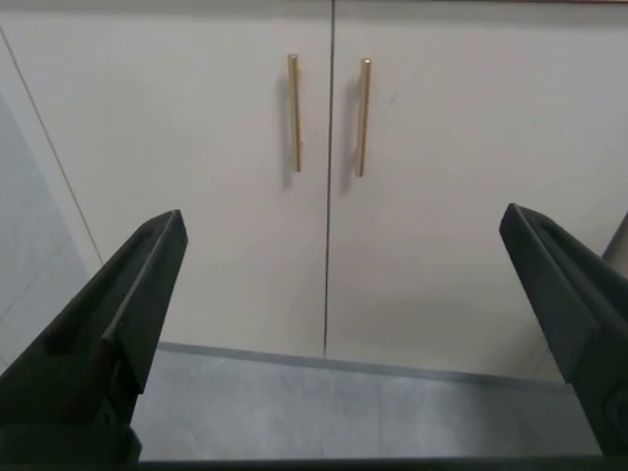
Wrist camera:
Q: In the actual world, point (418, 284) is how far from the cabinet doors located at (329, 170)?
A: approximately 247mm
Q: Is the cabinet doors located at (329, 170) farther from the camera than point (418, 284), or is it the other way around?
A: point (418, 284)
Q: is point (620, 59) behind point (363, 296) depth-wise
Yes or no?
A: no
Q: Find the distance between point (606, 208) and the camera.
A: approximately 558mm
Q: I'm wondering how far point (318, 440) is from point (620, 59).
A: approximately 751mm
